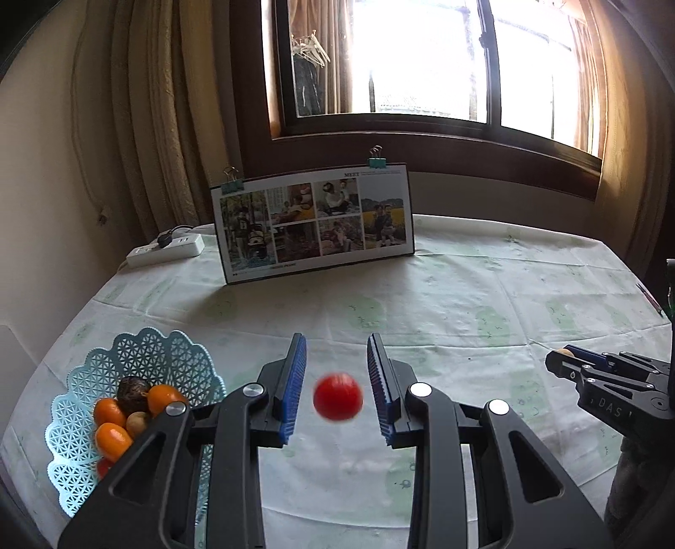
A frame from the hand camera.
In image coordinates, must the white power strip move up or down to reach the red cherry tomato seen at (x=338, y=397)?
Down
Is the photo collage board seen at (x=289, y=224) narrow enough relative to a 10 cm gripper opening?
No
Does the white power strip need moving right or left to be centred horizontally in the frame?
Right
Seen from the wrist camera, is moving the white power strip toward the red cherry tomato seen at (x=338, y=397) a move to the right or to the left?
Right
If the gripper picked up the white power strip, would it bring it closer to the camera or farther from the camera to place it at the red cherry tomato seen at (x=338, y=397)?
Closer
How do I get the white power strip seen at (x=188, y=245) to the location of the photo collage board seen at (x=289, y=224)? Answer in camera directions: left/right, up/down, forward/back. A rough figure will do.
Right: 22 cm / up: 1 cm / back: 8 cm
